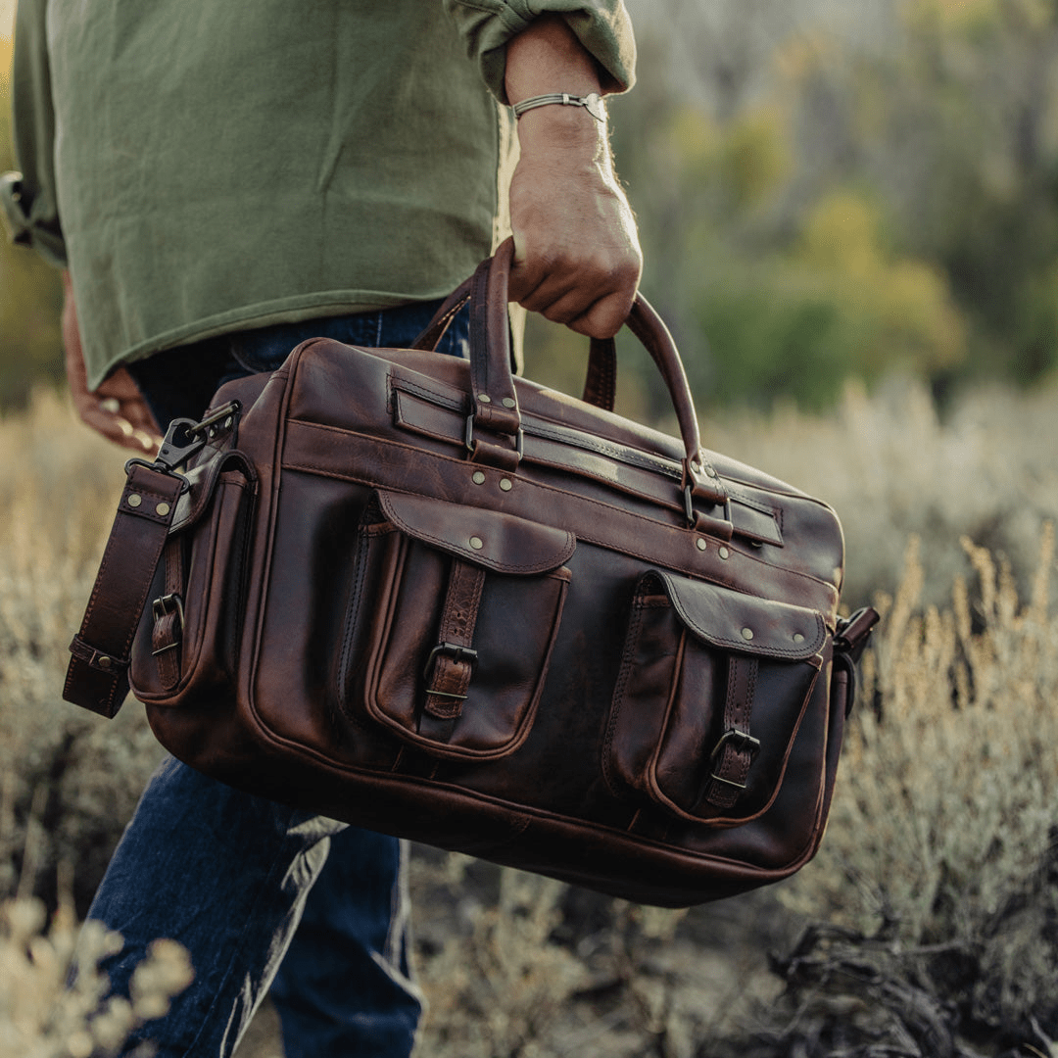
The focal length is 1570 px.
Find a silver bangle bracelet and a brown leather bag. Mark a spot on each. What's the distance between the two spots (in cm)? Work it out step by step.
Silver bangle bracelet: pixel (565, 102), depth: about 107.8 cm
Brown leather bag: pixel (484, 612), depth: about 104.1 cm
Offset in the image plane: about 35.4 cm
Depth offset = 107.8 - 104.1 = 3.7 cm
Straight-line distance = sqrt(offset in the image plane^2 + depth offset^2) = sqrt(35.4^2 + 3.7^2) = 35.6 cm
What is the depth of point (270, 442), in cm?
101.3
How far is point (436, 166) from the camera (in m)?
1.16
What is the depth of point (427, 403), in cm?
105.7
